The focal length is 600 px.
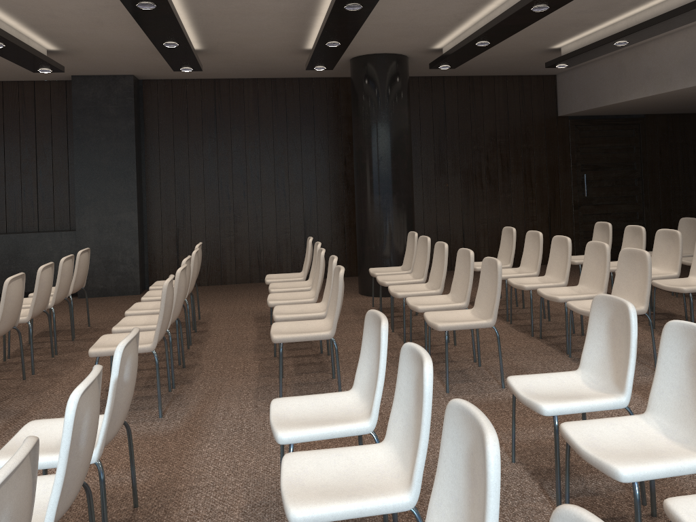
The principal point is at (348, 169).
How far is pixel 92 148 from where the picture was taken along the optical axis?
8455 millimetres

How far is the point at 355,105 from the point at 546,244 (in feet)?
14.1

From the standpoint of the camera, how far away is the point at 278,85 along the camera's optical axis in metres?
9.27

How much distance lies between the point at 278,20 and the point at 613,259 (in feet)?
24.2

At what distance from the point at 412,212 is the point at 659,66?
358 centimetres

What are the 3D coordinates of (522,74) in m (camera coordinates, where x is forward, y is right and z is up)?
(9.79, 2.87, 1.55)

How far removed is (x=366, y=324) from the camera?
2.98m

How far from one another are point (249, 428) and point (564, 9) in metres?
4.81

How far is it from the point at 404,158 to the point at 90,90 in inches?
180

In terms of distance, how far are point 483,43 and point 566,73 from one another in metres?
3.99

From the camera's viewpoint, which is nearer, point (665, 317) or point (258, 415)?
point (258, 415)

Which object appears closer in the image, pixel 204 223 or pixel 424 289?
pixel 424 289

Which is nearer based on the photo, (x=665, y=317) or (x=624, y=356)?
(x=624, y=356)

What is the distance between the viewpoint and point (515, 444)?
338 centimetres

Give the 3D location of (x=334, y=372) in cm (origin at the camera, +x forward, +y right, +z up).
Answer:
(462, -10, -157)

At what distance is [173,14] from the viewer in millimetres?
4817

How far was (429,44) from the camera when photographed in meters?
7.31

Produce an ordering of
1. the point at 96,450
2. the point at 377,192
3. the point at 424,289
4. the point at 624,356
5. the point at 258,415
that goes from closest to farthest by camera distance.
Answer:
the point at 96,450, the point at 624,356, the point at 258,415, the point at 424,289, the point at 377,192

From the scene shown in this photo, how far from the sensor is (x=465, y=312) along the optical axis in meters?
4.66

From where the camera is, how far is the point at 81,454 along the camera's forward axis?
1971mm

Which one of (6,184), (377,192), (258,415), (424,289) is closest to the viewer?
(258,415)

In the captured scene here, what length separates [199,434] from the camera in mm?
3673

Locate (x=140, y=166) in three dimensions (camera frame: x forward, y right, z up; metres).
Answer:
(8.85, -3.09, 0.04)
